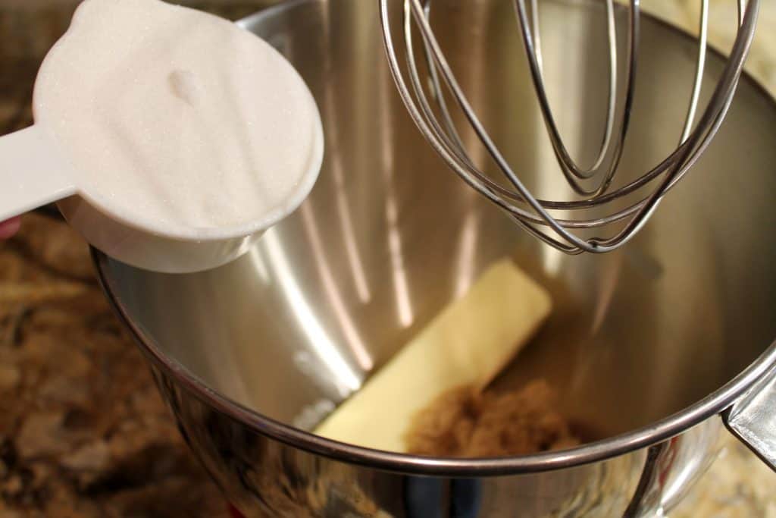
(1) Quick one: depth of the brown sugar at pixel (490, 423) in cm? No need to be exact. Write numbers in words.
Solution: Forty-seven centimetres
(2) teleop here, will the stick of butter fit between the pads at 7.8 centimetres open? Write 1 for yes and 0 for no.
Solution: 1
(3) What distance separates the stick of butter from the camera in cm? No need to be exact. Write numbers in words.
Solution: Forty-nine centimetres
